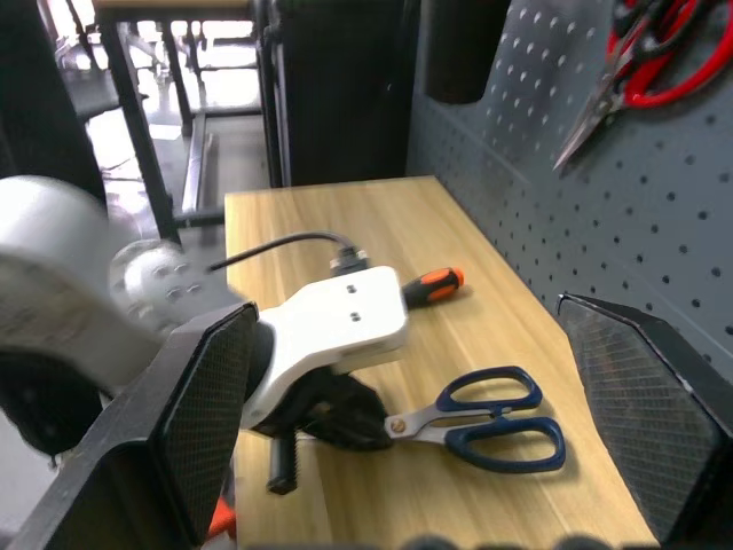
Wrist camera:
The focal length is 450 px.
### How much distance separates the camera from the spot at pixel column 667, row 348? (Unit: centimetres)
Around 7.2 centimetres.

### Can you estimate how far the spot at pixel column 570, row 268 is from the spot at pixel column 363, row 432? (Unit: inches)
Around 8.8 inches.

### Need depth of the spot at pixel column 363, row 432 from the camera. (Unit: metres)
Around 0.278 metres.

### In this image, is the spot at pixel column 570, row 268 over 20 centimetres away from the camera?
Yes.

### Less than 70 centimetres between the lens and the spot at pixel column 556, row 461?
Yes.

